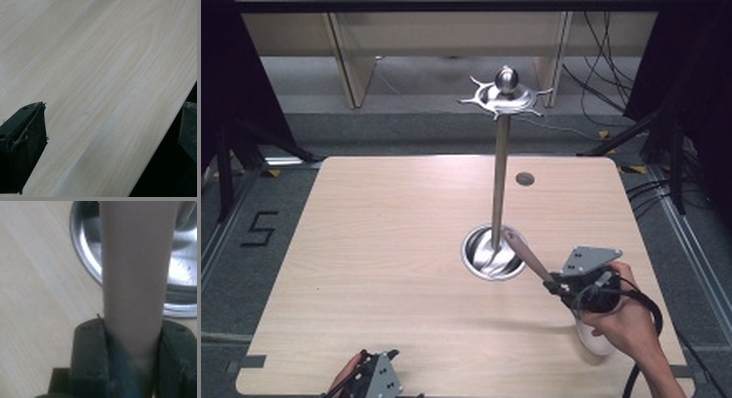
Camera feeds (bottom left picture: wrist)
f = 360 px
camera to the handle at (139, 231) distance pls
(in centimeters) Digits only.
7.2

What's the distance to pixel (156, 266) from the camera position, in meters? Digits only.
0.078

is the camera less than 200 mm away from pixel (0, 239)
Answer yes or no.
No.

